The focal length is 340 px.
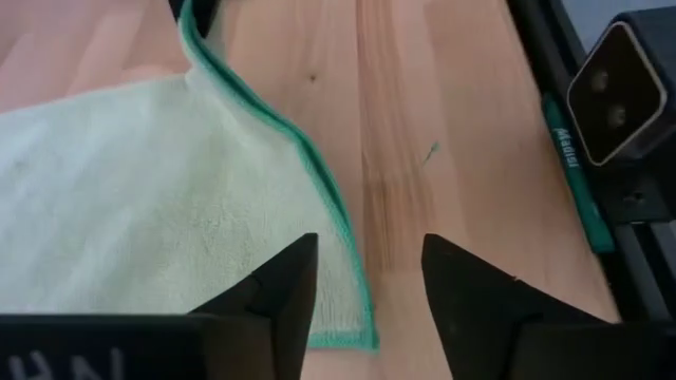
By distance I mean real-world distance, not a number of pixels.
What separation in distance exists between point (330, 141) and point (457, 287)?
132mm

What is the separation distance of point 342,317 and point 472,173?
0.092m

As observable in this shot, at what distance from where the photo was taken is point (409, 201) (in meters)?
0.169

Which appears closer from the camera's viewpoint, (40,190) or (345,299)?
(345,299)

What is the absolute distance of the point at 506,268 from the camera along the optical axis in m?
0.145

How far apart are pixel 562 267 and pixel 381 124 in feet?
0.366

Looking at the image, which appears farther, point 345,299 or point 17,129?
point 17,129

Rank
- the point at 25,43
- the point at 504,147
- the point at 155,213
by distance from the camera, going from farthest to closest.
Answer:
1. the point at 25,43
2. the point at 155,213
3. the point at 504,147

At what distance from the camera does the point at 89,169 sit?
0.230m

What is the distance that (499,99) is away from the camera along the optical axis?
184 mm

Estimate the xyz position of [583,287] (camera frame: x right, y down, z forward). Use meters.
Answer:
(0.097, 0.037, 0.135)

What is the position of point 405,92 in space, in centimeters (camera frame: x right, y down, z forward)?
(3.8, -6.0, 20.0)

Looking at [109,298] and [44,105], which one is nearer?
[109,298]

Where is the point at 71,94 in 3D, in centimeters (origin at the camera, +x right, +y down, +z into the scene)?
(-21.9, -8.1, 27.5)

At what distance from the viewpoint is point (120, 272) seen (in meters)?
0.186

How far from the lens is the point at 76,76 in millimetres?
285

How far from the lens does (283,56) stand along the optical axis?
239 mm

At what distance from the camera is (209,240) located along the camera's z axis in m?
0.184

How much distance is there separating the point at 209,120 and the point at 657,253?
242 mm

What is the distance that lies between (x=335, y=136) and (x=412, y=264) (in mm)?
85

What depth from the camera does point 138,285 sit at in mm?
180

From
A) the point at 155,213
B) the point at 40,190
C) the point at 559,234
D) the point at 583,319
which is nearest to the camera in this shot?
the point at 583,319

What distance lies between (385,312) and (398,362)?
2.0 cm
